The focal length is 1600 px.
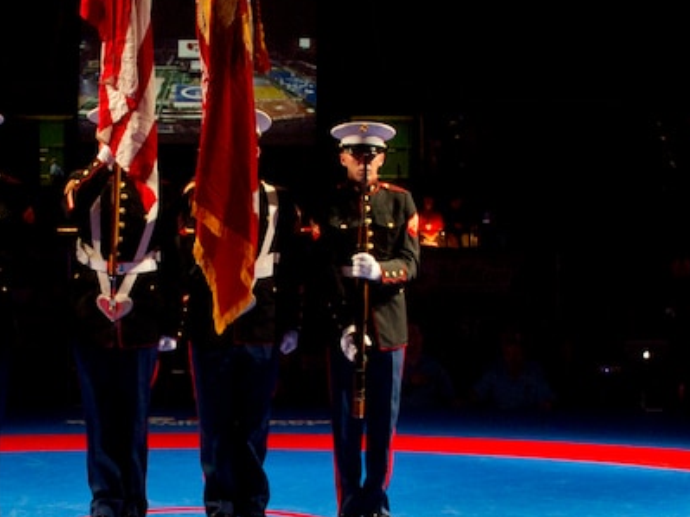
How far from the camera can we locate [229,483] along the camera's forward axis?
340 inches

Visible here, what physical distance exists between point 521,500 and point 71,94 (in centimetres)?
1807

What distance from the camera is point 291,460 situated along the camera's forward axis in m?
12.1

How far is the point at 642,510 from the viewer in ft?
31.2

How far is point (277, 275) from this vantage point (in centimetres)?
898

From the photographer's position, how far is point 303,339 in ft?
63.4

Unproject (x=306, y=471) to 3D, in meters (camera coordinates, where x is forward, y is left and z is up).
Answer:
(11.42, 0.27, -1.51)

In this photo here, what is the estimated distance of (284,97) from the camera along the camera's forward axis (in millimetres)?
24224

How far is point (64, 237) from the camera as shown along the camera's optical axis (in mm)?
8839

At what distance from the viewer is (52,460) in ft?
39.1

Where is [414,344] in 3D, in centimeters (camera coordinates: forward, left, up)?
(1817, -76, -97)

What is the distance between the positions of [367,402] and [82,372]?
5.12ft

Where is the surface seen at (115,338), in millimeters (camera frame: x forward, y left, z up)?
(8541, 1233, -427)

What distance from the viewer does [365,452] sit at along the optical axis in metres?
8.80
